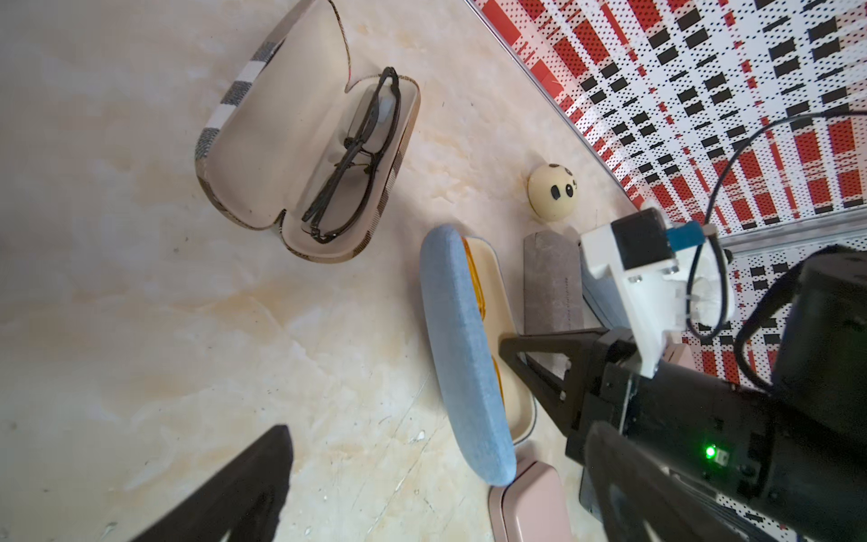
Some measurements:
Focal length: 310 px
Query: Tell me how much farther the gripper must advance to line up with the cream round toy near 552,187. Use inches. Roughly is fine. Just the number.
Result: 12
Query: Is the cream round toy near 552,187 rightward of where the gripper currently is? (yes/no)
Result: Yes.
